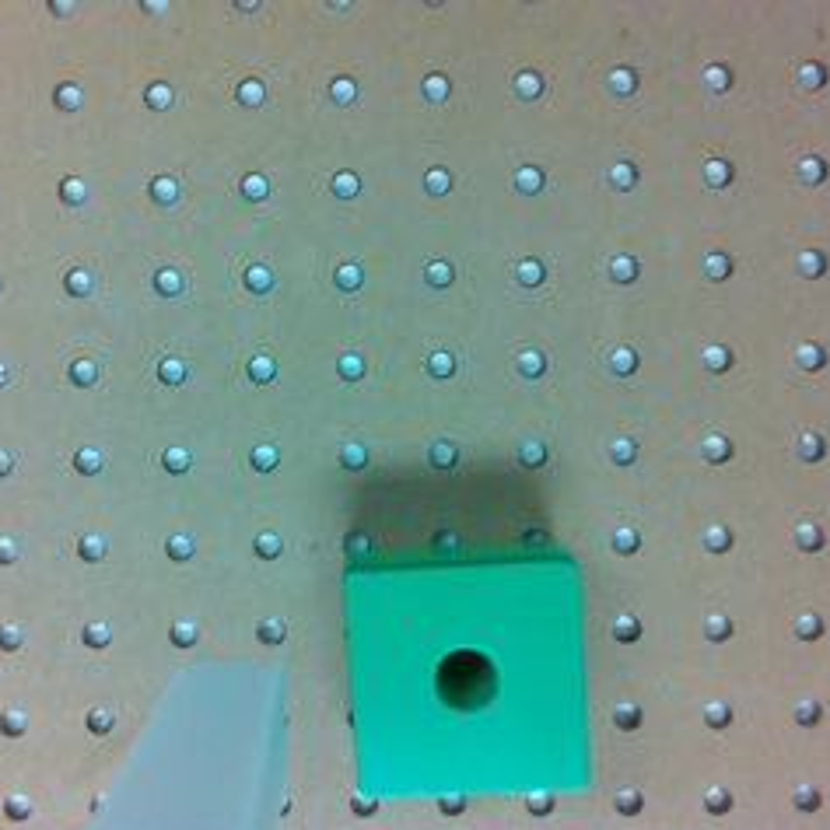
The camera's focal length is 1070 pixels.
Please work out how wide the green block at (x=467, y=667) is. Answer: About 5.9 cm
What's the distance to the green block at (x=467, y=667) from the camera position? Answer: About 29.3 cm
